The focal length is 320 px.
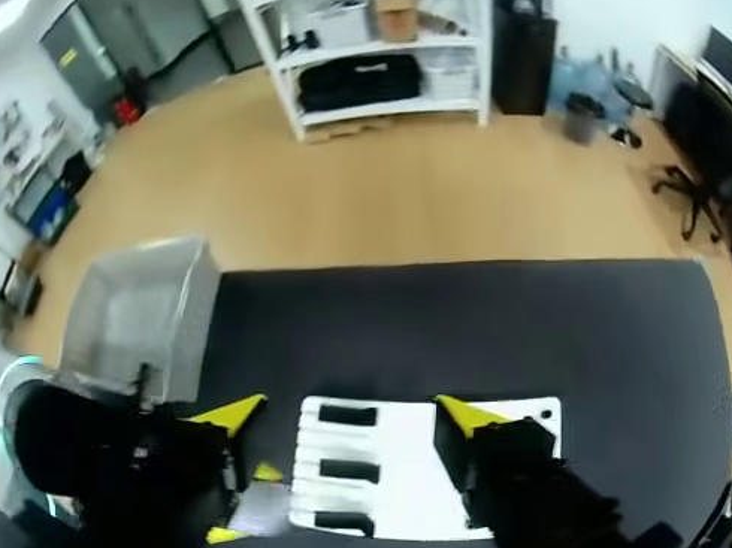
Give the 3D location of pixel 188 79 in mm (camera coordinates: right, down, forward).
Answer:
(-2240, -2536, 3027)

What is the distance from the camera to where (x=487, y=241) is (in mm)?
1290

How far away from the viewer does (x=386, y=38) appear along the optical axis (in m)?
1.253

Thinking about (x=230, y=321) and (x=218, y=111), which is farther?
(x=218, y=111)

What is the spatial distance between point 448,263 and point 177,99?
438.5 cm

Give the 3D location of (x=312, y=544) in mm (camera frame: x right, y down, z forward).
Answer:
(-59, 307, 258)

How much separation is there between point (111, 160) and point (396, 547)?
14.415 ft

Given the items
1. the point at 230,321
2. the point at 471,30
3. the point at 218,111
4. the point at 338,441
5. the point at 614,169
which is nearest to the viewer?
the point at 338,441

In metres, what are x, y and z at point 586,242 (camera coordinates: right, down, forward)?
(1.008, -0.156, 1.191)

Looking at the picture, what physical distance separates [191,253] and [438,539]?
508 mm

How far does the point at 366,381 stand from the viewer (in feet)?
1.161

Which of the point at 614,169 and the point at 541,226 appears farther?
the point at 614,169

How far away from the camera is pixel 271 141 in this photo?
1965 mm

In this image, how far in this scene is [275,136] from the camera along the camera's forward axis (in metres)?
1.985

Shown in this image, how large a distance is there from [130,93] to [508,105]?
4.604 metres

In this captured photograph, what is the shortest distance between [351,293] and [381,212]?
1.097 m

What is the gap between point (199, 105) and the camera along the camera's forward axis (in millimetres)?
2727

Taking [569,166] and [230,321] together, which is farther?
[569,166]

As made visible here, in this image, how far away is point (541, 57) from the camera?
1.312 meters

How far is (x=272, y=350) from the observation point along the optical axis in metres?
0.395

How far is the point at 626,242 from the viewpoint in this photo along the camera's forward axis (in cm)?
114.2

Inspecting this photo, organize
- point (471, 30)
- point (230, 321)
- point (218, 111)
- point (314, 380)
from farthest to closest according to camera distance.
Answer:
point (218, 111) > point (471, 30) > point (230, 321) > point (314, 380)

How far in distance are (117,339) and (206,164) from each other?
6.336ft
